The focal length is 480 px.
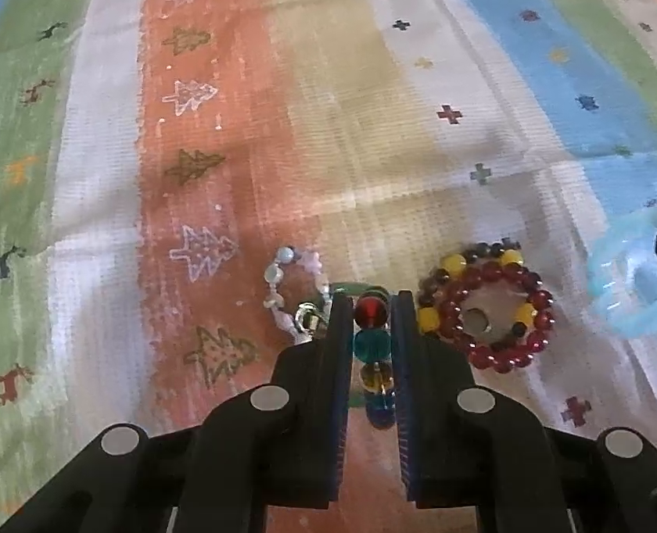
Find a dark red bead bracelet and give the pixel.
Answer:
(492, 318)

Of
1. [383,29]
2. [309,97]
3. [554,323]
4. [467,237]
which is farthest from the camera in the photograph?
[383,29]

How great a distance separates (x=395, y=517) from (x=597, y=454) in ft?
0.655

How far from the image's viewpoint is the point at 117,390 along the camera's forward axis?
0.825 feet

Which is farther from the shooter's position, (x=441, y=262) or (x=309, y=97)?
(x=309, y=97)

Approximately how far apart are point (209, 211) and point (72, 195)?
103 millimetres

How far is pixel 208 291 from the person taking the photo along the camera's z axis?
0.284 meters

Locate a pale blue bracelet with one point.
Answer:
[629,302]

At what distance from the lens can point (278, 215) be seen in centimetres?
30.7

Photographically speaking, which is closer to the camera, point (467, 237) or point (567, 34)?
point (467, 237)

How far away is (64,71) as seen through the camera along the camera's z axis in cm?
35.1

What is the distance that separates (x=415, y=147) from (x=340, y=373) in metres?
0.265

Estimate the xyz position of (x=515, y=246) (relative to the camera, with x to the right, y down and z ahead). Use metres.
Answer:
(0.123, -0.011, 0.301)

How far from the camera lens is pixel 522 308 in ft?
0.926

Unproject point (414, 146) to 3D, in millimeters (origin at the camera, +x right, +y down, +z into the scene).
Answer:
(61, -85, 331)

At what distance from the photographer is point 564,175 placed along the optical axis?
324 millimetres

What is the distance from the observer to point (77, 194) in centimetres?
30.3

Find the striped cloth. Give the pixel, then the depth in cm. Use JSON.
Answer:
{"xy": [285, 84], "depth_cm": 35.5}

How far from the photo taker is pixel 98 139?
0.324 m

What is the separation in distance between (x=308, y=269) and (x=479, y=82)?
0.710 ft
